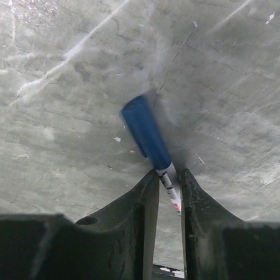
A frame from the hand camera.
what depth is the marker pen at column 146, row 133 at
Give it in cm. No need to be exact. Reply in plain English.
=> Maybe 12cm.
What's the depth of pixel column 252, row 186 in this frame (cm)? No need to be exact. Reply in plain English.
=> 15cm or so.
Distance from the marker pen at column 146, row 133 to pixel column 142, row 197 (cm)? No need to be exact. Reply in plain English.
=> I get 4cm.
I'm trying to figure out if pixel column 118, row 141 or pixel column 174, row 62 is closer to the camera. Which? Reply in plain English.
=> Going with pixel column 174, row 62.
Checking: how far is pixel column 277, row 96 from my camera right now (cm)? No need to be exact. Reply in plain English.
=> The depth is 11cm.
